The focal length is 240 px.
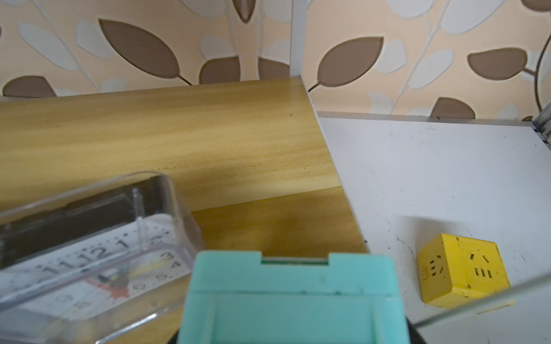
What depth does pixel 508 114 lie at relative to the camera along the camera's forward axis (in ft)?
1.517

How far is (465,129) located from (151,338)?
21.22 inches

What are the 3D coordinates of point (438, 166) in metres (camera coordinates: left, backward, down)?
(-0.266, -0.382, -0.007)

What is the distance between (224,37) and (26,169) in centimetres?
29.4

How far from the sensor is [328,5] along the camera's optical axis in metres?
0.340

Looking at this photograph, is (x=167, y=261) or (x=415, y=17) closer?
(x=167, y=261)

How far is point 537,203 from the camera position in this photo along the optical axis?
0.342m

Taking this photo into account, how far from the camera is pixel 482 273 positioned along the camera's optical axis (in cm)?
22.7

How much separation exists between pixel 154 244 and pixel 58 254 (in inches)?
1.04

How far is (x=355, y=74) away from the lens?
16.40 inches

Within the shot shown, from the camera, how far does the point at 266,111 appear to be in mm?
208

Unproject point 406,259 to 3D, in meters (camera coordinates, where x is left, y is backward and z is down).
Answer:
(-0.165, -0.293, 0.103)

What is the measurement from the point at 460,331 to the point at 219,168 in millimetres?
298

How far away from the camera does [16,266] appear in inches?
3.11

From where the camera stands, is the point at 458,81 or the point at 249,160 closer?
the point at 249,160

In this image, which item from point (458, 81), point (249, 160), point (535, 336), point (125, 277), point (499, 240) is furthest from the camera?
point (458, 81)

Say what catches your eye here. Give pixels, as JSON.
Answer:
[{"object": "mint clock", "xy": [293, 315]}]

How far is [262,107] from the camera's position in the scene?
20.9cm
